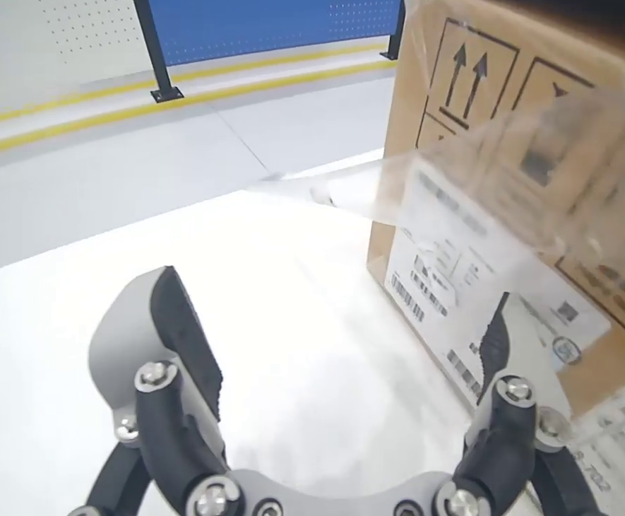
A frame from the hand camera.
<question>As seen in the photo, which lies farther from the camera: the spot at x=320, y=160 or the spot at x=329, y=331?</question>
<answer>spot at x=320, y=160</answer>
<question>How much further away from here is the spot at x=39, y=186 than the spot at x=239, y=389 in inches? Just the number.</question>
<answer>43.6</answer>
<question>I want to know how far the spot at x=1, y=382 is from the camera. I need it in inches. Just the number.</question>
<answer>7.3</answer>
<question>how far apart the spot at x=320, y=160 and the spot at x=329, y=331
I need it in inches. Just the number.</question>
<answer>50.8</answer>
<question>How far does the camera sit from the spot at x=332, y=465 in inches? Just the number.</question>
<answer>6.1</answer>
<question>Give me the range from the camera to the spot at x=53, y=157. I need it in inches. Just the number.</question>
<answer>56.2</answer>
